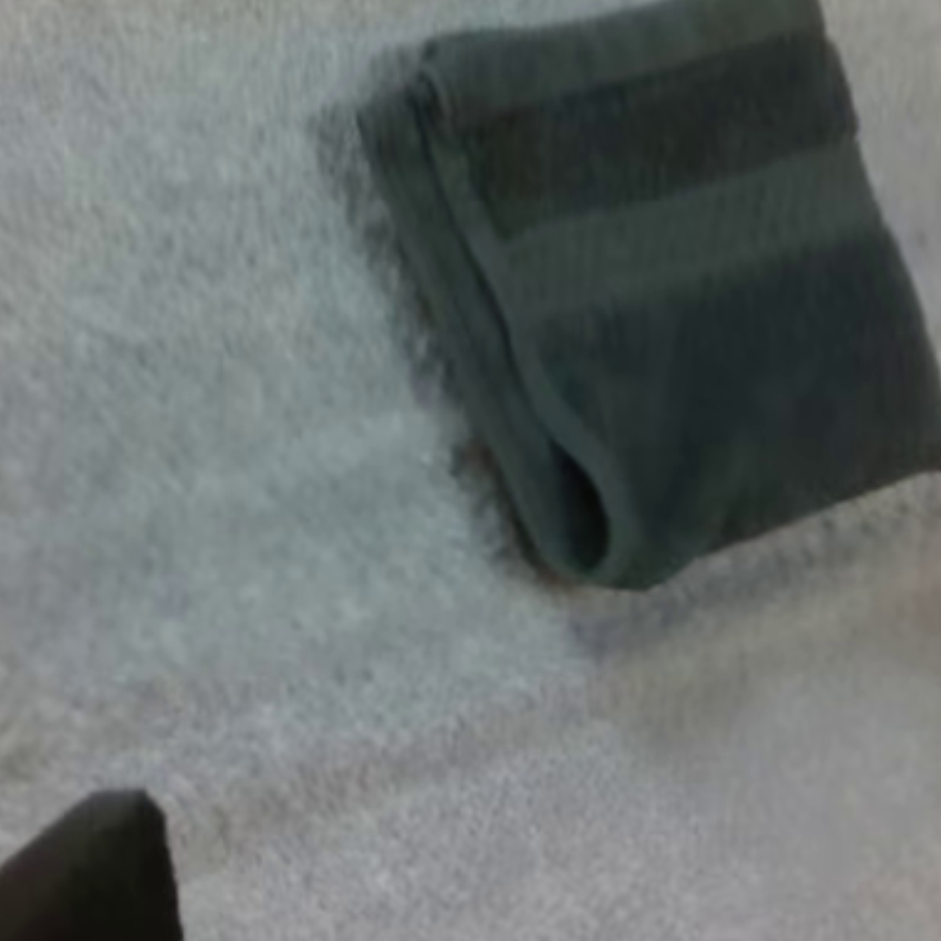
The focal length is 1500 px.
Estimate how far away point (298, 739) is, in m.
0.337
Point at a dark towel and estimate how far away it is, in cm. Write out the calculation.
Position in the image: (657, 266)
Endpoints: (573, 23), (757, 533)
Span in the image = sqrt((757 - 573)^2 + (533 - 23)^2) = 542 px
Real span: about 14.4 cm
Depth = focal length * real span / span in the image = 1500 * 14.4 / 542 = 39.9 cm
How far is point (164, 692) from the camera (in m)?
0.323
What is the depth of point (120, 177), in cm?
34.2
